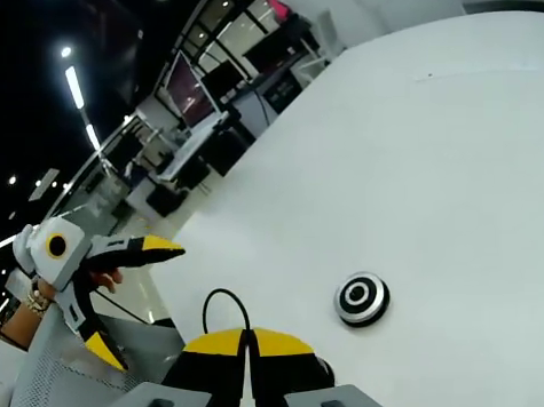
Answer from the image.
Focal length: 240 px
is the camera less than 140 cm away from the surface at (180, 46)
Yes or no?
Answer: no
is the camera less than 38 cm away from the surface at (321, 102)
Yes or no?
Answer: no
is the camera less than 120 cm away from the surface at (238, 97)
Yes or no?
Answer: no
is the camera less than 97 cm away from the surface at (214, 241)
Yes or no?
Answer: yes
